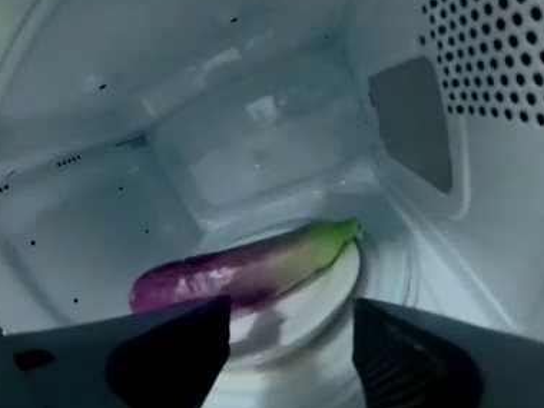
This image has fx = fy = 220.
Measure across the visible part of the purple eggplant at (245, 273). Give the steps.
Real span: about 3.9 cm
Endpoints: (238, 246), (255, 307)
Span in pixels = sqrt((255 - 238)^2 + (307 - 246)^2) = 63 px
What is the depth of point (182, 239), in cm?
26.0
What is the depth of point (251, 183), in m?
0.277
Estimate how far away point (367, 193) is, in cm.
21.8
